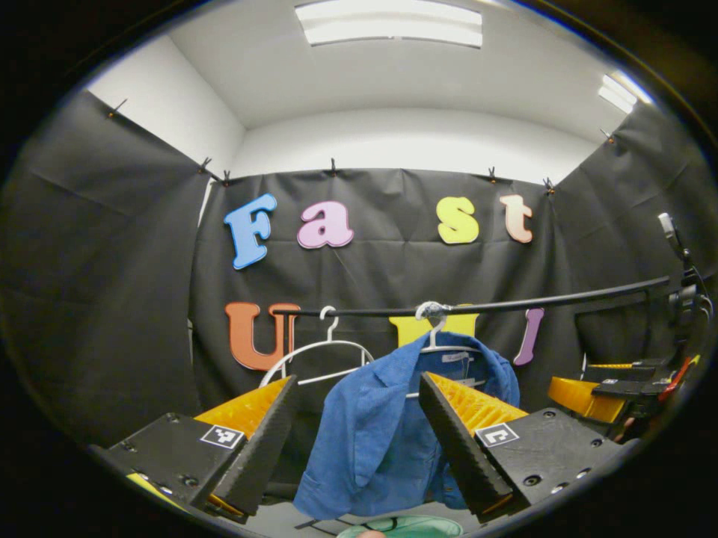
> The black rail at pixel x=559, y=300 — depth? Use cm.
25.3cm.
> Any idea how far the blue jacket at pixel x=378, y=427 is from the black rail at pixel x=559, y=300? Use cm.
33.4cm.
> Calculate the distance from the surface at x=274, y=181 to the surface at x=385, y=93. Use cm.
167.7cm.
> Please tell me the depth of the blue jacket at pixel x=378, y=427 as seen from the camera. Use cm.
27.5cm.
